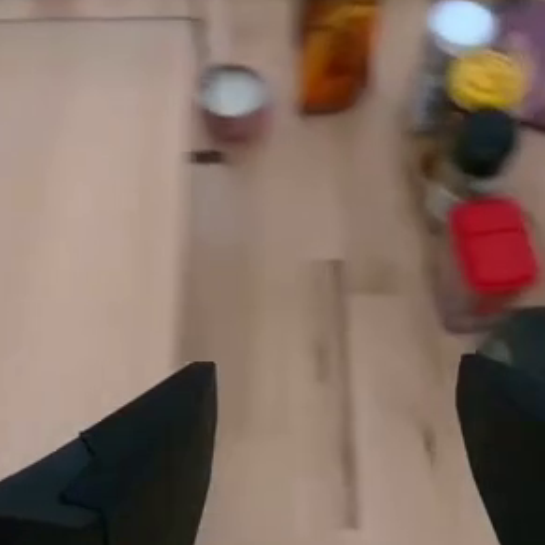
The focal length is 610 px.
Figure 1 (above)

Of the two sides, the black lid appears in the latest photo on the right.
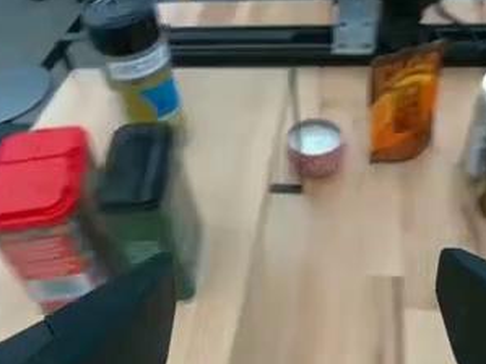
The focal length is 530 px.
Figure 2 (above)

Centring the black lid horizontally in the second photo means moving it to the right.
